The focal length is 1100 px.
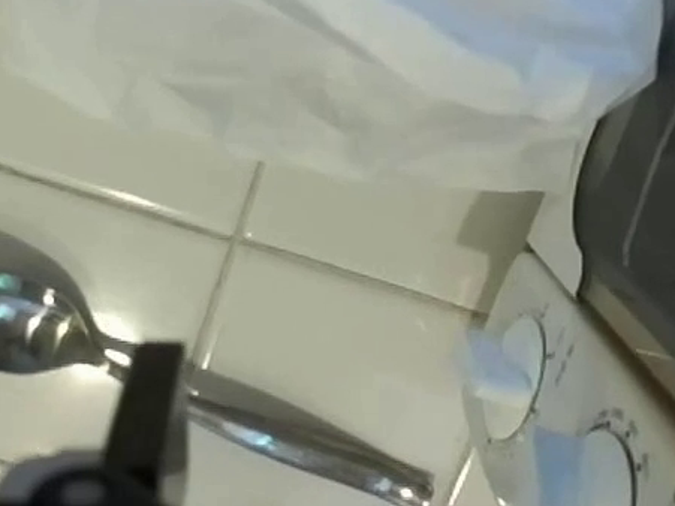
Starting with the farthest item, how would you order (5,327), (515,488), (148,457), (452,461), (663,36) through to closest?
1. (452,461)
2. (5,327)
3. (663,36)
4. (515,488)
5. (148,457)

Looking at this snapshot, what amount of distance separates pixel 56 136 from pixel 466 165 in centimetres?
13.9

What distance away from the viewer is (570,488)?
0.273 m

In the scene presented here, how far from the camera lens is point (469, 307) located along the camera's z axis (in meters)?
0.410

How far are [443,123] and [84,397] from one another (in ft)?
0.549

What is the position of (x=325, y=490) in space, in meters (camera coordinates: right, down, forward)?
(-0.005, 0.093, 0.428)

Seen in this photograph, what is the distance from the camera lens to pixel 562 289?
339 millimetres

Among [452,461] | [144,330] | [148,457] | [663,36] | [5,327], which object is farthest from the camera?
[452,461]

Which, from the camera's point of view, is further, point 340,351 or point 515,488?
point 340,351

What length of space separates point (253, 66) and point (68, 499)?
9.77 inches

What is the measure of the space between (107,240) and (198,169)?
4.1cm

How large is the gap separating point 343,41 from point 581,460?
143 mm

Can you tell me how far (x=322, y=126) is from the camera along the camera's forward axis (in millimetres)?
367

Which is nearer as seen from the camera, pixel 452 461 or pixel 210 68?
pixel 210 68

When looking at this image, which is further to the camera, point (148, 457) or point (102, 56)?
point (102, 56)

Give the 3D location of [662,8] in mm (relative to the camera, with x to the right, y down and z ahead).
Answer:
(99, -75, 344)

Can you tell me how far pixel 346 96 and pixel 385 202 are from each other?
1.98 inches

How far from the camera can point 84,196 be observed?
0.378 meters

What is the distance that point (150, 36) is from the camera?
1.105 ft

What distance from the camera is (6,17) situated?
1.165 ft

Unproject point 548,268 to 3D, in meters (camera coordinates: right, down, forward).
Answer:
(0.066, 0.005, 0.352)

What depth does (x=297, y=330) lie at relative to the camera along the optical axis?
40.4 cm

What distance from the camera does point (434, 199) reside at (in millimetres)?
394
